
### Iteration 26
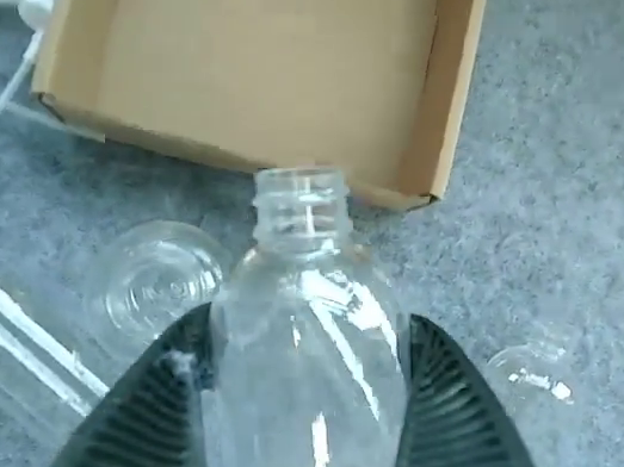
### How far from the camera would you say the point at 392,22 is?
~24.9 cm.


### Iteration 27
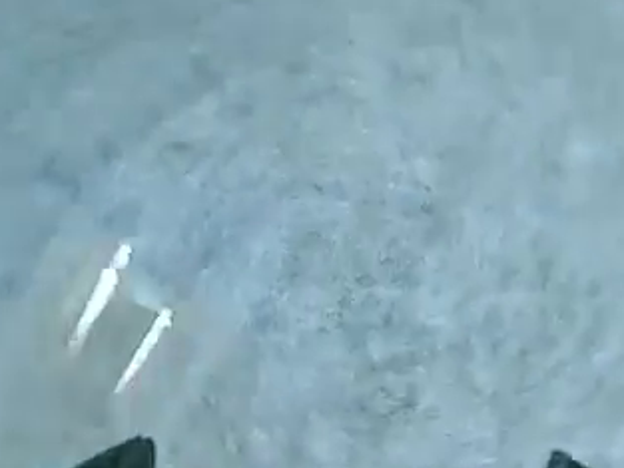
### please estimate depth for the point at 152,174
~19.9 cm.

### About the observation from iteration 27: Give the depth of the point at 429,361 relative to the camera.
~21.8 cm.


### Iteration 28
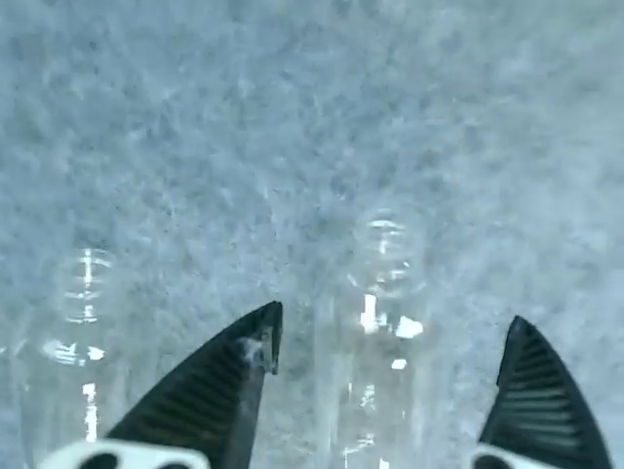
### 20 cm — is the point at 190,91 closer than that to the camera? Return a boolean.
True

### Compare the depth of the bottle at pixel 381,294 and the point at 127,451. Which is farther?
The bottle at pixel 381,294.

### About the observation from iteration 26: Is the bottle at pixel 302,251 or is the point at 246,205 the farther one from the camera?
The point at 246,205.

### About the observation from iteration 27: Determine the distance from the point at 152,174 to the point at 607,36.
~10.7 cm.

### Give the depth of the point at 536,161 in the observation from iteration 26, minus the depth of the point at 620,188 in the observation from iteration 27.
3.4 cm.

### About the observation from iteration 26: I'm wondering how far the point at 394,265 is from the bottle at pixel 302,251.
~13.8 cm.

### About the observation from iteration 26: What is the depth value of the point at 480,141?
~25.1 cm.

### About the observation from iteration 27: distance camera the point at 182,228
~20.2 cm.

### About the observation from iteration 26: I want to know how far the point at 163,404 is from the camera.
~9.6 cm.

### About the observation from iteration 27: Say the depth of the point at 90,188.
~19.7 cm.

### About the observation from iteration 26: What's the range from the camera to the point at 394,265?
~24.1 cm.

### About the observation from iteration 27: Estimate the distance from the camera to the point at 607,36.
~21.2 cm.

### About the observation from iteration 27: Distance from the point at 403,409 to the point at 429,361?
~1.3 cm.

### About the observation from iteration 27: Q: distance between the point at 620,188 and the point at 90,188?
~12.3 cm.

